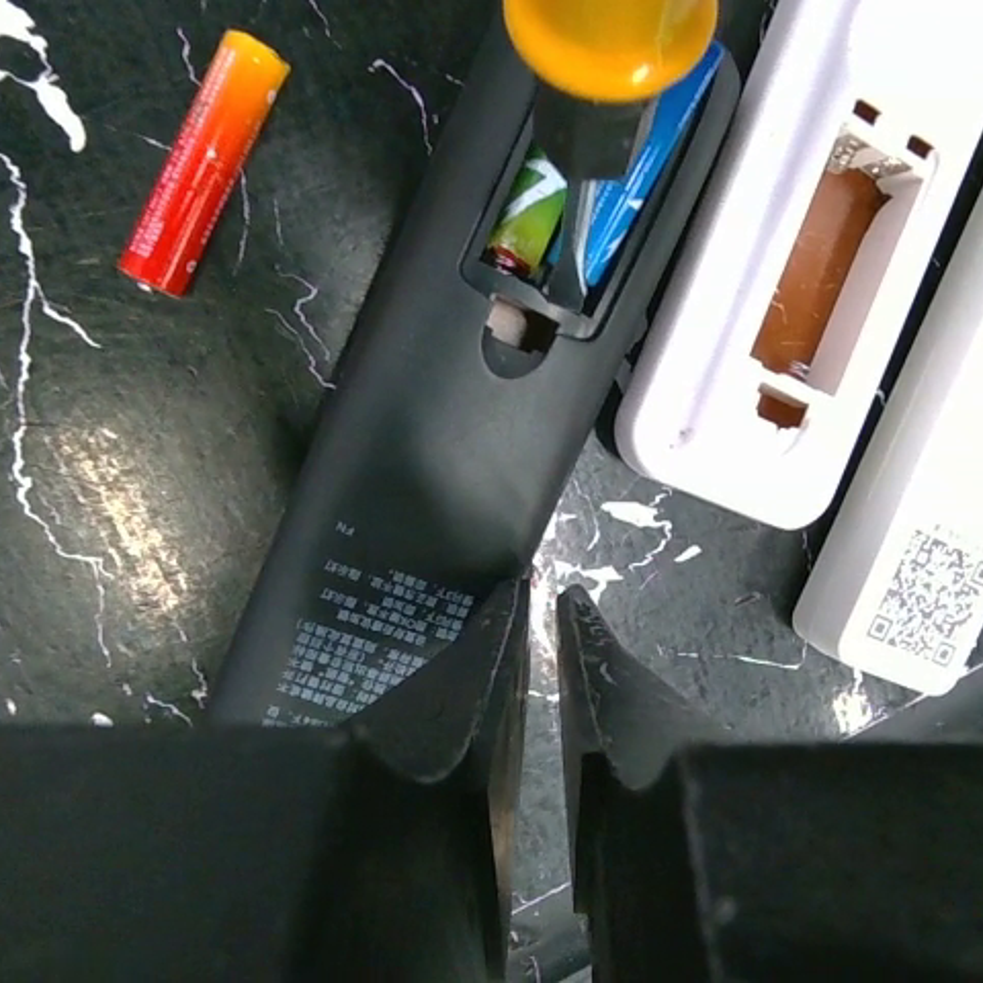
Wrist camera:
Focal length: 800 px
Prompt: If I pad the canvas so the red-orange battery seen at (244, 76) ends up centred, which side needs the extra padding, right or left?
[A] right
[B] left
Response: [B]

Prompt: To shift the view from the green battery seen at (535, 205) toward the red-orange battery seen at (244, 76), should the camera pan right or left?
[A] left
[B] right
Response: [A]

